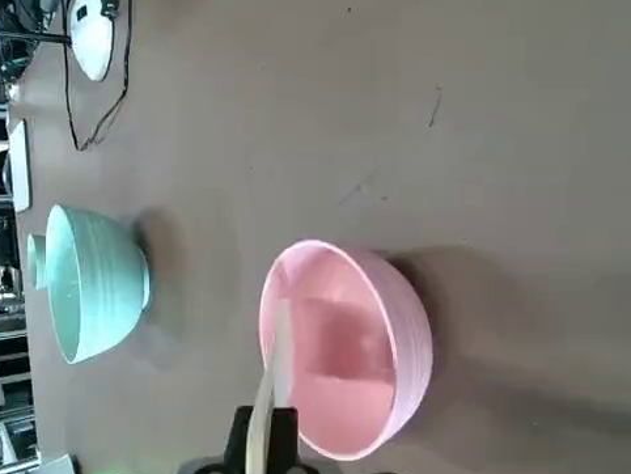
If I'm looking through this camera, how far away is the spot at pixel 283,122 (inches)? Tell me briefly.
Somewhere near 15.3 inches.
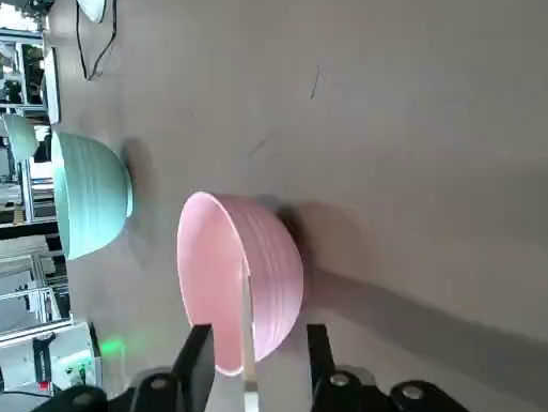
If I'm looking through this camera, how far away is the light pink bowl at 277,275 (inches)? Tell me briefly.
Somewhere near 9.4 inches.
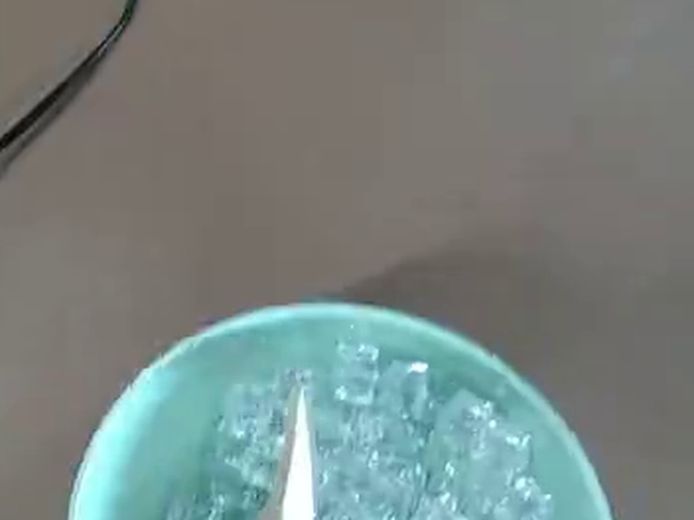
If I'm looking through this camera, how far away is the wooden spoon at 288,485 (inches)? Tell me briefly.
Somewhere near 6.3 inches.
